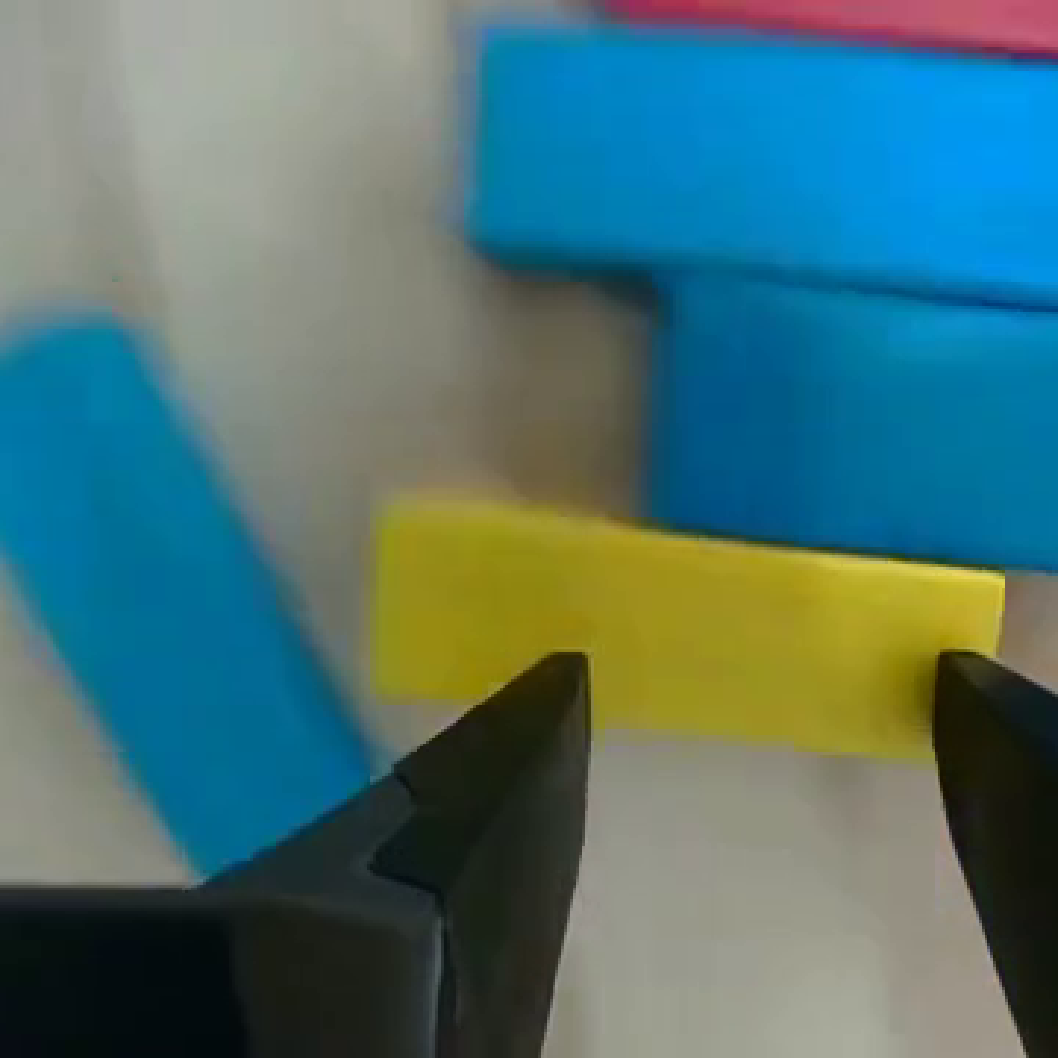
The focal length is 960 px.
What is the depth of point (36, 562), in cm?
11.8
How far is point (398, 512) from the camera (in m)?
0.111
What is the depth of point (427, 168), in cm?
12.0
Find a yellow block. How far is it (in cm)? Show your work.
Location: (683, 618)
Edge pixels: (665, 734), (693, 536)
Size in the image = √((693 − 665)² + (734 − 536)²) = 200 px
Actual size ≈ 2.4 cm
Depth = focal length × actual size ÷ size in the image = 960 × 2.4 ÷ 200 = 11.5 cm
